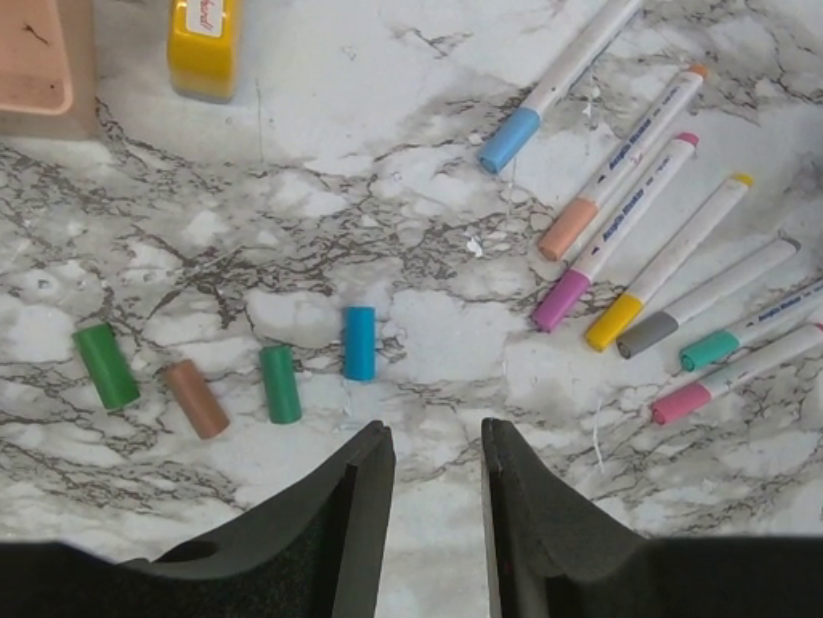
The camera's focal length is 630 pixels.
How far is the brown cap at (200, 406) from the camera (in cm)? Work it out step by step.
Physical size ~ 3.1 cm
Edge pixels: (174, 364), (217, 434)
Apparent size = sqrt((217 - 174)**2 + (434 - 364)**2) = 82 px
Distance = focal length * physical size / apparent size = 630 * 3.1 / 82 = 23.8 cm
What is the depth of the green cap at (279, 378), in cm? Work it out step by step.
Physical size ~ 3.1 cm
Edge pixels: (274, 345), (286, 423)
Apparent size = sqrt((286 - 274)**2 + (423 - 345)**2) = 79 px
Distance = focal length * physical size / apparent size = 630 * 3.1 / 79 = 24.7 cm
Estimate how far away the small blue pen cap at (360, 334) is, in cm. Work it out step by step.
Physical size ~ 3.0 cm
Edge pixels: (360, 307), (360, 381)
Apparent size = 381 - 307 = 74 px
Distance = focal length * physical size / apparent size = 630 * 3.0 / 74 = 25.5 cm
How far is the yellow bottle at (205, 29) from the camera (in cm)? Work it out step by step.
Physical size ~ 2.0 cm
Edge pixels: (169, 27), (239, 32)
Apparent size = sqrt((239 - 169)**2 + (32 - 27)**2) = 70 px
Distance = focal length * physical size / apparent size = 630 * 2.0 / 70 = 18.0 cm
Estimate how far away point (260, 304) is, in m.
0.251
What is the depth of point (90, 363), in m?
0.223
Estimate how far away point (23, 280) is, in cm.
21.9
